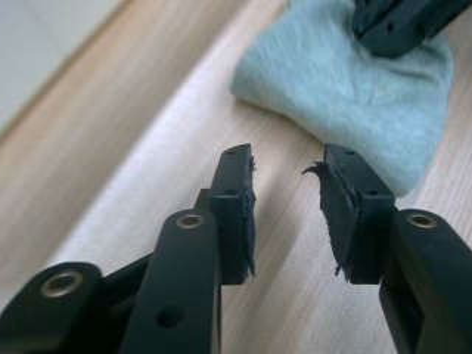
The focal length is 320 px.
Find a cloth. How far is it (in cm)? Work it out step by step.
Position in the image: (351, 89)
Edge pixels: (270, 24), (441, 129)
Apparent span = √((441 - 270)² + (129 - 24)²) = 201 px
Real span ≈ 7.3 cm
Distance = focal length × real span / apparent span = 320 × 7.3 / 201 = 11.6 cm
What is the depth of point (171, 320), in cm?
5.2
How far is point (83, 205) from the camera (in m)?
0.119
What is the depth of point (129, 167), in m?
0.125
